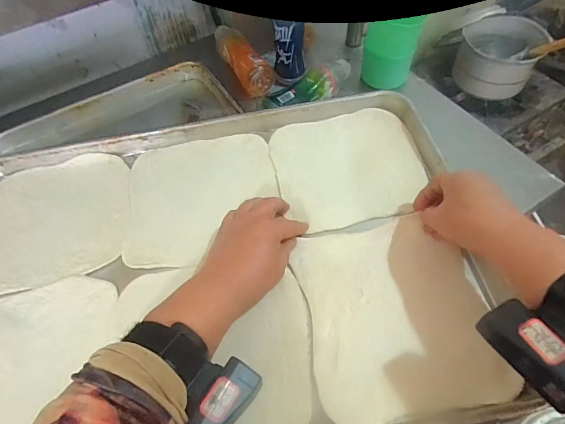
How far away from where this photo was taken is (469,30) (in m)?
1.28

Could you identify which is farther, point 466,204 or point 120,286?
point 120,286

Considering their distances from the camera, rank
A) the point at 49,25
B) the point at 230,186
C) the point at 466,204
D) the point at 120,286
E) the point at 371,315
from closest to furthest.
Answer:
1. the point at 466,204
2. the point at 371,315
3. the point at 120,286
4. the point at 230,186
5. the point at 49,25

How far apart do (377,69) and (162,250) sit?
0.56 m

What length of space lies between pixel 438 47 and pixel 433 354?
143.0 cm

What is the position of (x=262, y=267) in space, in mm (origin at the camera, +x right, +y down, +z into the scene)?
(-19, 53, 338)

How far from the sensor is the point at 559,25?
1497 mm

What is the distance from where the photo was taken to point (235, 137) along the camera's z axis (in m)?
0.50

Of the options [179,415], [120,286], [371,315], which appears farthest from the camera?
[120,286]

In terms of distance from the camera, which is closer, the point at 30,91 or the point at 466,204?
the point at 466,204

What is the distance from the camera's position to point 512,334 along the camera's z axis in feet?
0.80

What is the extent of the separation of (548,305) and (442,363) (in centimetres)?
11.9

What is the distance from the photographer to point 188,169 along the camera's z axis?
1.574ft

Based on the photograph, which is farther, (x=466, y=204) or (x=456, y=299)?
(x=456, y=299)

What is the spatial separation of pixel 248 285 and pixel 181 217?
6.44 inches

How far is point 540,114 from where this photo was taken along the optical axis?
1.28m

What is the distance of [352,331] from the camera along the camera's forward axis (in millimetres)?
353

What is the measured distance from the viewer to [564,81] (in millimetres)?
1319

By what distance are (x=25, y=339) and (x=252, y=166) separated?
31.6 centimetres

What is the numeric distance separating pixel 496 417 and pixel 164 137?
0.48 meters

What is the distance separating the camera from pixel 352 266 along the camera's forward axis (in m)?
0.39

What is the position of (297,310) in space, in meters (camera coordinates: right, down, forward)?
(0.016, 0.102, 0.368)

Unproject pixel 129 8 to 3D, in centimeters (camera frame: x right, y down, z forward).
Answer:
(-34.8, -46.5, 82.0)
